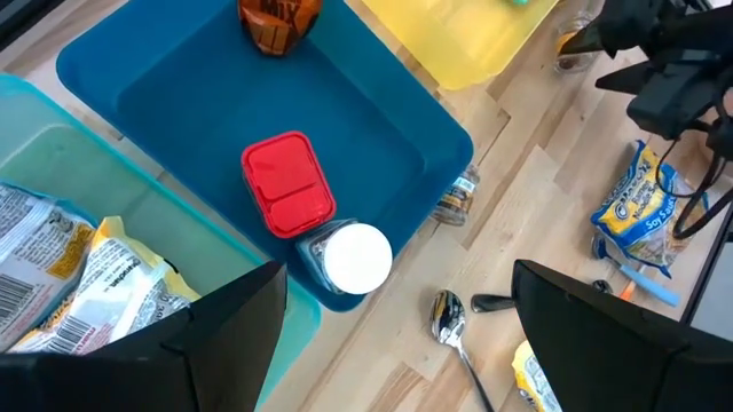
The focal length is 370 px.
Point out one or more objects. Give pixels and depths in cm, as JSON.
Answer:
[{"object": "blue tray", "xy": [378, 126], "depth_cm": 36.1}]

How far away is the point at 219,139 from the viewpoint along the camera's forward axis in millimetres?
314

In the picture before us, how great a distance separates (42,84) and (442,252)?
14.34 inches

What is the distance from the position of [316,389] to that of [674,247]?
17.04 inches

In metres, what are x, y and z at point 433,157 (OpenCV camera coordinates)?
(0.063, -0.051, 0.365)

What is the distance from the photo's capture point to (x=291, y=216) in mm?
246

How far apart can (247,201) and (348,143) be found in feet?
0.350

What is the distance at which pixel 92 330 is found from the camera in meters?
0.228

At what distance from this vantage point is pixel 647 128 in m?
0.346

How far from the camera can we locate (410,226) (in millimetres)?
302

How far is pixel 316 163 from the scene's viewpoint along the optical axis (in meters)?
0.259

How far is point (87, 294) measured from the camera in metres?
0.230

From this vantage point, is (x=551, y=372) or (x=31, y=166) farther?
(x=31, y=166)

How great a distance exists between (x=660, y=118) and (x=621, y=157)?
15.9 centimetres

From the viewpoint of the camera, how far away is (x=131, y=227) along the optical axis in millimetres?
290

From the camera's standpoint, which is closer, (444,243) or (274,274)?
(274,274)

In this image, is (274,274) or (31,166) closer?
(274,274)

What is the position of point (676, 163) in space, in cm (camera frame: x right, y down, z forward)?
(42.1, -6.4, 50.4)
